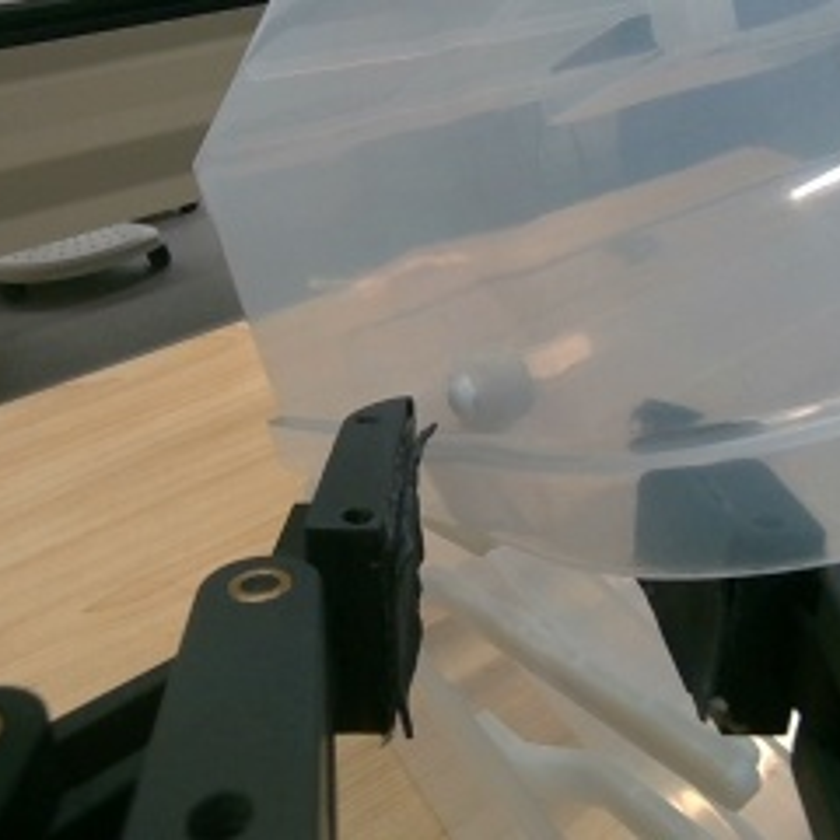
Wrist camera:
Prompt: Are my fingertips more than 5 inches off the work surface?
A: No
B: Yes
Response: B: Yes

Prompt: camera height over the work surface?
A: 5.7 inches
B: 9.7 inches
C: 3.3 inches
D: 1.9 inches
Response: B: 9.7 inches

